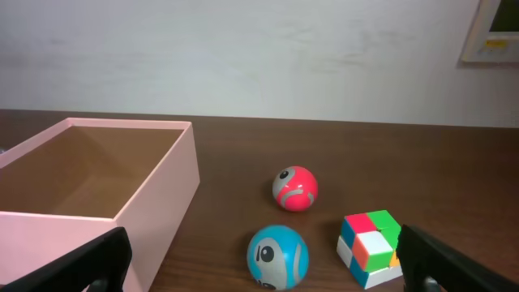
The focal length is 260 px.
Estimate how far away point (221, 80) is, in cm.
61.2
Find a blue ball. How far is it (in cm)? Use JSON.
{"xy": [276, 255], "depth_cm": 23.2}
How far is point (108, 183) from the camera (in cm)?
40.4
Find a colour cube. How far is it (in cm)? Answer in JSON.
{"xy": [371, 246], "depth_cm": 24.3}
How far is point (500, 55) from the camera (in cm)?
50.5
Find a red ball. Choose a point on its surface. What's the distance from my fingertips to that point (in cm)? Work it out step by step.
Where the fingertips would meet: at (256, 241), depth ~ 9.5 cm
Red ball: at (295, 188), depth ~ 32.7 cm
Forward = object depth - fingertip depth = 32.7 - 9.5 = 23.2 cm
Right of the fingertips ~ 4.8 cm
Down from the fingertips ~ 1.9 cm
Distance = sqrt(forward**2 + right**2 + down**2) = sqrt(23.2**2 + 4.8**2 + 1.9**2) = 23.8 cm
